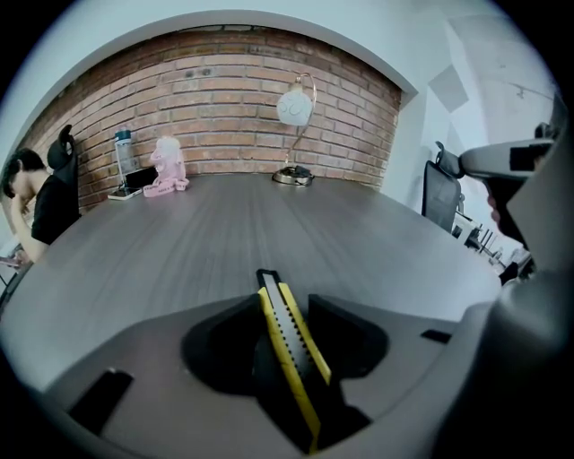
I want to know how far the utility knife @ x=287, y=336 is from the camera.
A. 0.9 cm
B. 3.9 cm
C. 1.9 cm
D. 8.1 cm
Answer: D.
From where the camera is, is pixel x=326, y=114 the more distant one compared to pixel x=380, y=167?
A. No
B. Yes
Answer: A.
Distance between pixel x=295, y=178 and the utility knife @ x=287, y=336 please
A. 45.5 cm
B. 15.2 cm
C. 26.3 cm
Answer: A.
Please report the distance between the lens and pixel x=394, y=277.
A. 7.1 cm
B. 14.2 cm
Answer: B.
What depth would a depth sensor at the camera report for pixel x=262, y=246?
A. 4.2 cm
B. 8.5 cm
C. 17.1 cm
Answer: C.
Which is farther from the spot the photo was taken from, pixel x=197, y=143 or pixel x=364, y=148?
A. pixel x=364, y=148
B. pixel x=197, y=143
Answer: A.
